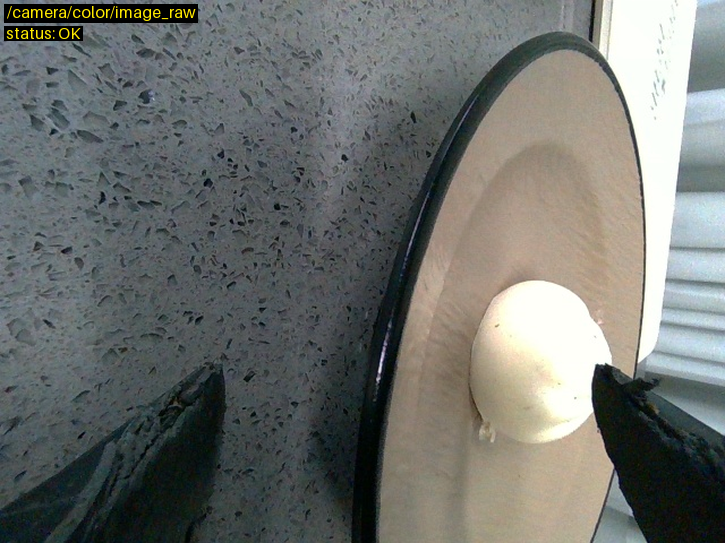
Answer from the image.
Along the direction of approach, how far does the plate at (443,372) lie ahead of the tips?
38 millimetres
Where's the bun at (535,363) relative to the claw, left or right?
right
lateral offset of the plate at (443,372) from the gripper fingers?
19 millimetres to the right
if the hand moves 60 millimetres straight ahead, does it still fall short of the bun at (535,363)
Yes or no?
no
